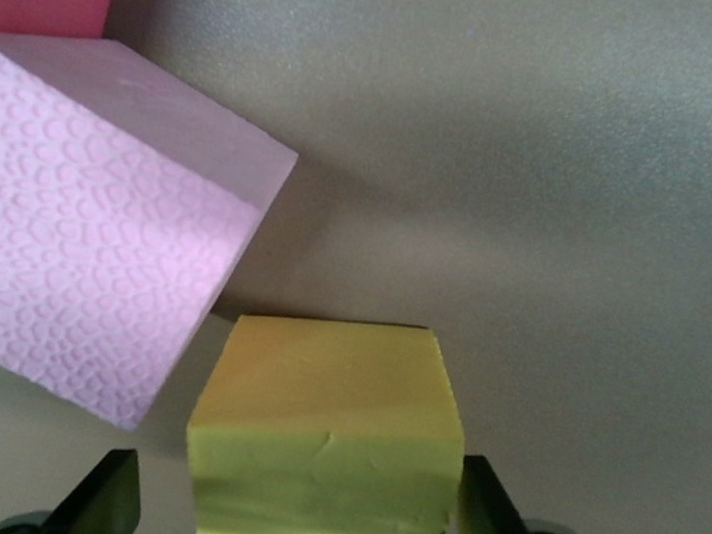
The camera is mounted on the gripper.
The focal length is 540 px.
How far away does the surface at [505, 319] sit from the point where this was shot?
6.8 inches
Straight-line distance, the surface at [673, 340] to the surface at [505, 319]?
2.1 inches
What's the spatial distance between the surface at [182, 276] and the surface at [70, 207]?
0.9 inches
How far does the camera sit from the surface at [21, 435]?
7.6 inches
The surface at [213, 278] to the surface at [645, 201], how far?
5.0 inches
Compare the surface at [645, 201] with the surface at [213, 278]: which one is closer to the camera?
the surface at [213, 278]
